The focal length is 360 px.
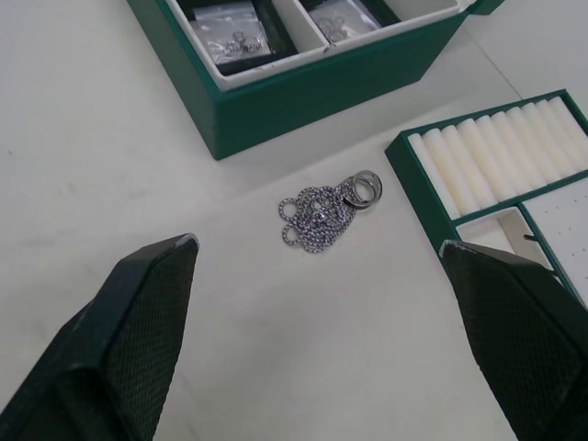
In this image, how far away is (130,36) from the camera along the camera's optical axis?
232 millimetres

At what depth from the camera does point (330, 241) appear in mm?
211

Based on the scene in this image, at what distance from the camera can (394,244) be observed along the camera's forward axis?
219 millimetres

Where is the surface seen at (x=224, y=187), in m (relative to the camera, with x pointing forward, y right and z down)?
(0.209, -0.040, -0.018)

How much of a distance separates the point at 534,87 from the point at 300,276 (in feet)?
0.86

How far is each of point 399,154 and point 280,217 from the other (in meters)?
0.09

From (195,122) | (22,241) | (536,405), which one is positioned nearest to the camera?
(536,405)

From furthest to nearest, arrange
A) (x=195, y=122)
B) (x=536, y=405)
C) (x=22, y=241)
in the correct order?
(x=195, y=122), (x=22, y=241), (x=536, y=405)

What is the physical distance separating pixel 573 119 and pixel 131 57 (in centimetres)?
30.6

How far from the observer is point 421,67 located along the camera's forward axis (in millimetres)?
245

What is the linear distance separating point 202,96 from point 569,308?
16.7 centimetres

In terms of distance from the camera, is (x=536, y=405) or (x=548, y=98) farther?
(x=548, y=98)

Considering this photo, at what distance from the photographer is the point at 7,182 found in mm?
187

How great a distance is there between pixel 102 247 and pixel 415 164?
7.23 inches

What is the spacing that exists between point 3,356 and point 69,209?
7.4 centimetres

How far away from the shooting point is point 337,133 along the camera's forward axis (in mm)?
237

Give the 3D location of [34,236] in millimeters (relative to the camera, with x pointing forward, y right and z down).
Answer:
(181, -132, 9)

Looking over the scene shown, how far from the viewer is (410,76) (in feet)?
0.82

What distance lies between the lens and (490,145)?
23.6 centimetres

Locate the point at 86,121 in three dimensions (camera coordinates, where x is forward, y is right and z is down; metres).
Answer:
(0.206, -0.120, -0.056)

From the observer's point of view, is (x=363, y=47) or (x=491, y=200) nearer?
(x=363, y=47)

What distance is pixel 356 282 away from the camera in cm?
20.6
